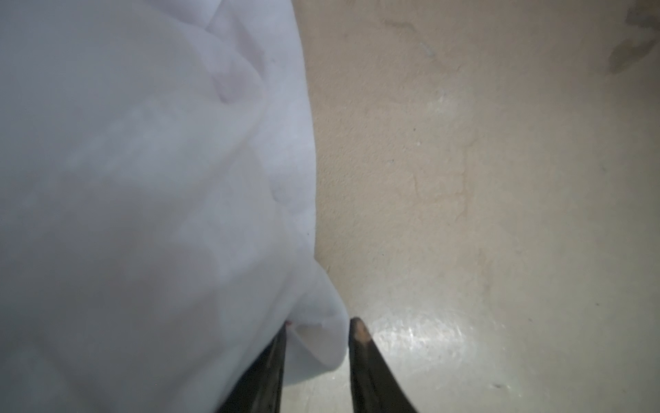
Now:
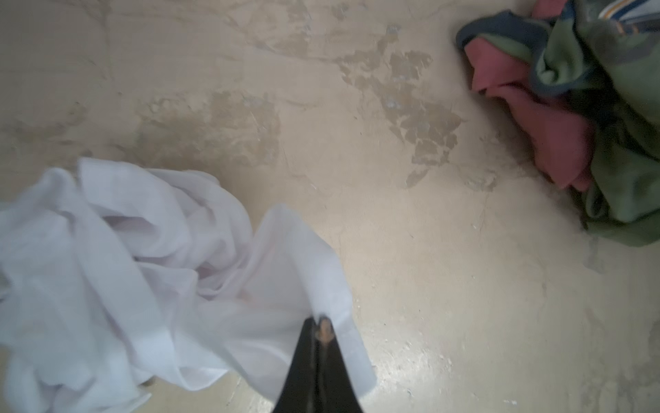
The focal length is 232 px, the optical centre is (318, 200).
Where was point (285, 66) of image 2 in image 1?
out of view
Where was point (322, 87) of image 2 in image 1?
out of view
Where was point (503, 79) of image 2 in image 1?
out of view
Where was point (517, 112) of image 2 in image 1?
out of view
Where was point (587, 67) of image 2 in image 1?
out of view
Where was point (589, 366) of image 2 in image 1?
out of view
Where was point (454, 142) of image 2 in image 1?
out of view
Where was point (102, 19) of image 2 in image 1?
out of view
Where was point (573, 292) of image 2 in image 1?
out of view
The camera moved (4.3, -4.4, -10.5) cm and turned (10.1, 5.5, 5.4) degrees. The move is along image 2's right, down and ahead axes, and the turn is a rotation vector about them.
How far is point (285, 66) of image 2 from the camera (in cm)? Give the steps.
In image 1: out of view, so can't triangulate
Estimated depth ≈ 27.1 cm
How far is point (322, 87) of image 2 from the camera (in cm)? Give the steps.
In image 1: out of view, so can't triangulate
Estimated depth ≈ 27.2 cm
